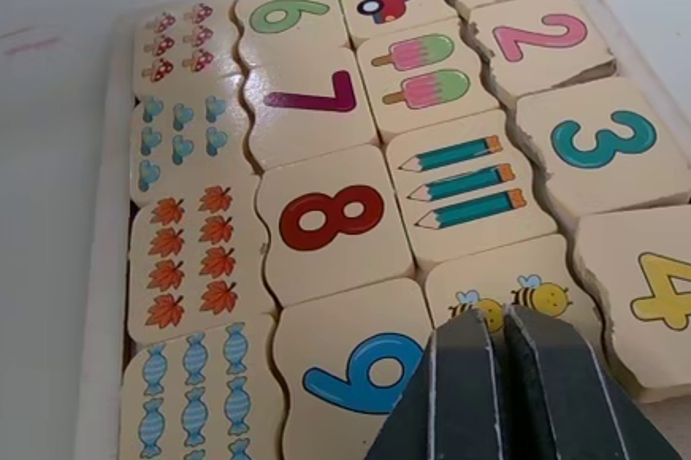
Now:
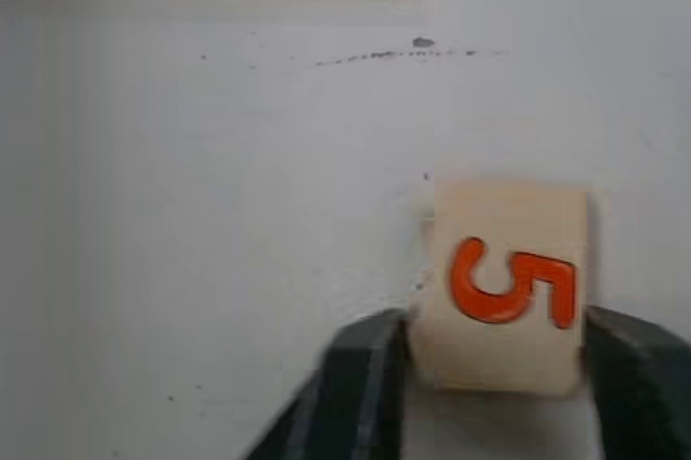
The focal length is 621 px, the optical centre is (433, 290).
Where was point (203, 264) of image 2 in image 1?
out of view
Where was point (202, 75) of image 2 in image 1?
out of view
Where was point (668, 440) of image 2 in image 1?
on the gripper
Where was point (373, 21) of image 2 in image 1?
out of view
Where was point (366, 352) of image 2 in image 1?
on the gripper
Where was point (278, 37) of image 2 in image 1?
out of view
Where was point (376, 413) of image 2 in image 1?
on the gripper
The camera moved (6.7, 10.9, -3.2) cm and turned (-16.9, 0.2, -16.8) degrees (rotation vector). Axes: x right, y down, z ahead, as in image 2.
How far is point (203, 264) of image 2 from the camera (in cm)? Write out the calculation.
Match in image 1: out of view, so can't triangulate
Estimated depth ≈ 10.5 cm
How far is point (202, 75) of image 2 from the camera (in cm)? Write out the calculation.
Match in image 1: out of view, so can't triangulate
Estimated depth ≈ 11.7 cm
